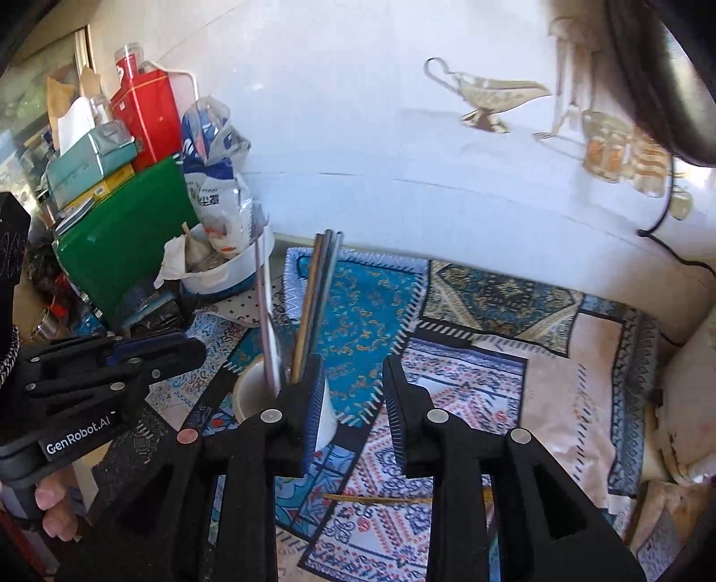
Question: distance from camera to the spot at x=185, y=153?
Answer: 273 millimetres.

Question: Say the depth of the spot at x=359, y=180.
Answer: 353 millimetres.

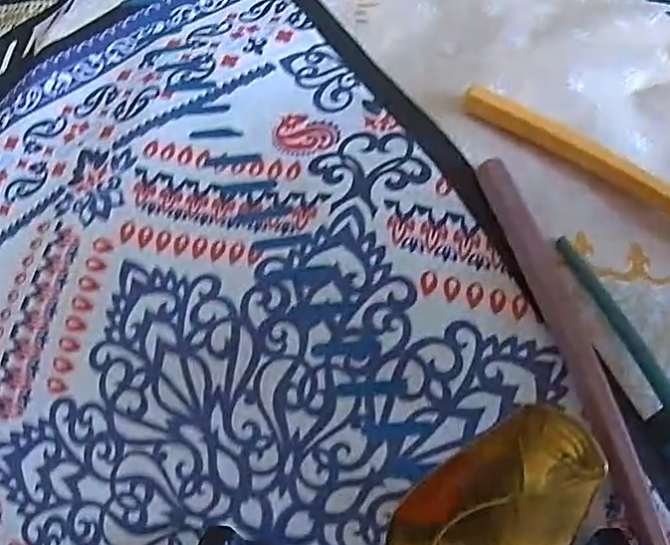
Question: distance from camera to the spot at x=127, y=484?
Answer: 125 millimetres.

Question: Say the depth of the spot at x=657, y=151.
Answer: 143 millimetres.

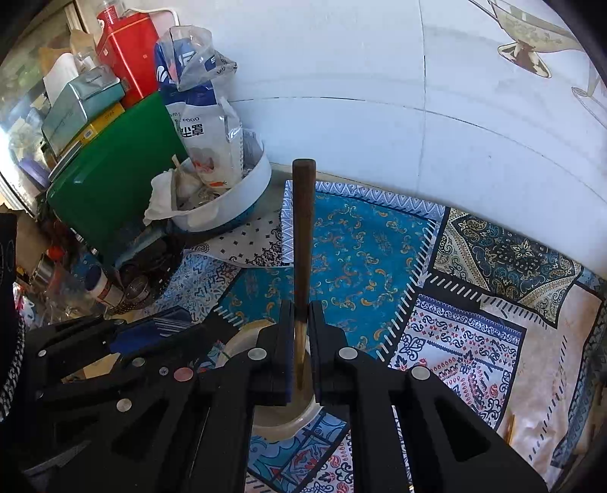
Question: distance from camera to the spot at x=443, y=176?
Answer: 227 millimetres.

Question: Say the depth of the spot at x=384, y=168.
Answer: 275 millimetres.

